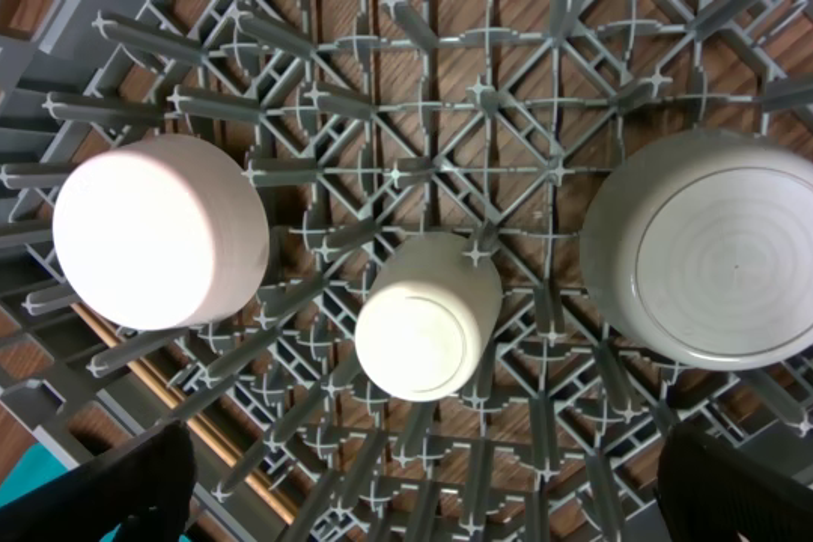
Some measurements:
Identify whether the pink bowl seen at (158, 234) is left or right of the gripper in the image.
left
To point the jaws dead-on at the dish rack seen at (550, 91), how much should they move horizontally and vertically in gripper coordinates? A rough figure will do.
right 7 centimetres and up 5 centimetres
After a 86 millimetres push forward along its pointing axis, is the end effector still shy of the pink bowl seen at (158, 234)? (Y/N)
Y
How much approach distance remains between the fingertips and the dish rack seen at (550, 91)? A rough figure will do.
23 centimetres
